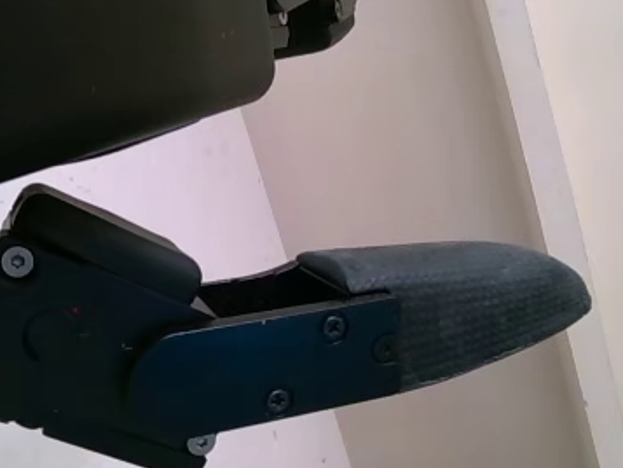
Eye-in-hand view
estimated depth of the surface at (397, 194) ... 61.5 cm
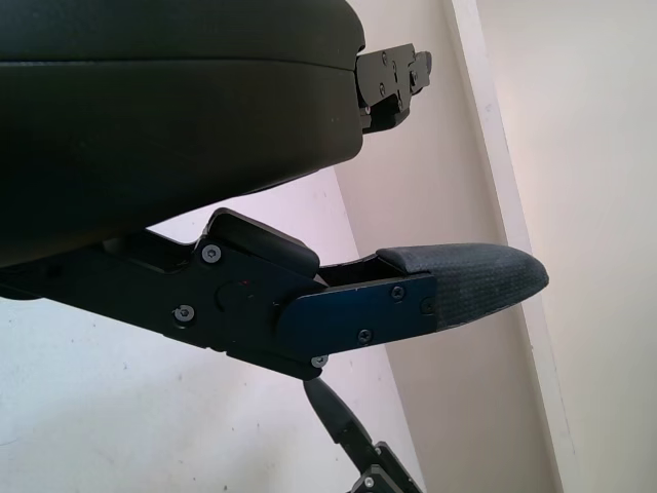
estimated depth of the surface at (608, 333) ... 61.5 cm
